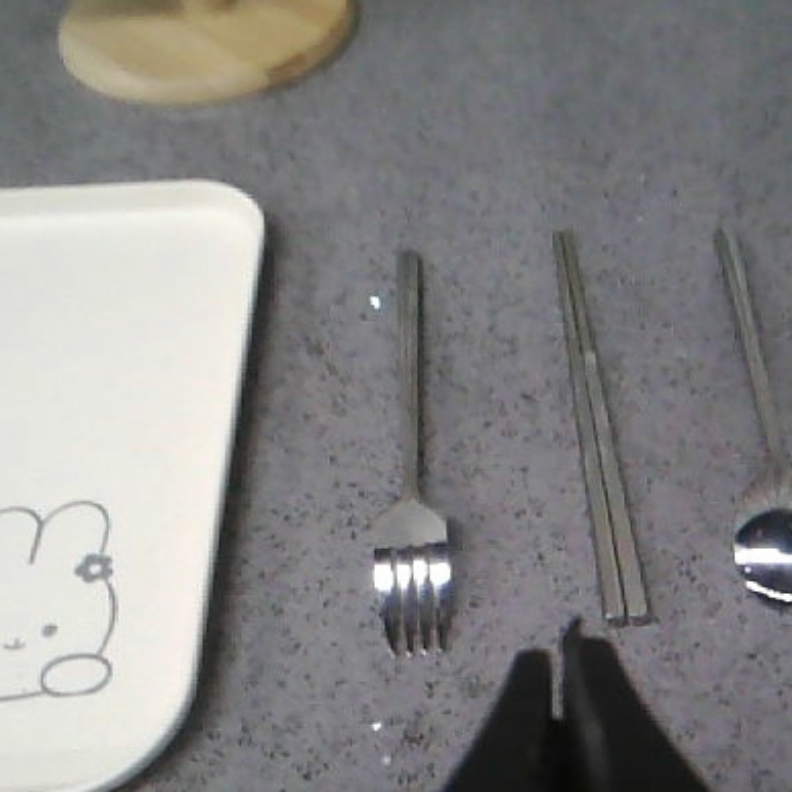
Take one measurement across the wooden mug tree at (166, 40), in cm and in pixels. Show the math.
True span ≈ 13.8 cm
Endpoints: (60, 40), (344, 40)
Span in pixels = 344 − 60 = 284 px
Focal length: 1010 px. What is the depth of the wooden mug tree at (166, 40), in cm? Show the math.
Distance = focal length × true span / span in pixels = 1010 × 13.8 / 284 = 49.1 cm
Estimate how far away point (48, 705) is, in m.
0.30
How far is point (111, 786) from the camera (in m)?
0.27
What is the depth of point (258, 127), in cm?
47.3
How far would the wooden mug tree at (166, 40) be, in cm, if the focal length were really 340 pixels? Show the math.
Distance = focal length × true span / span in pixels = 340 × 13.8 / 284 = 16.5 cm
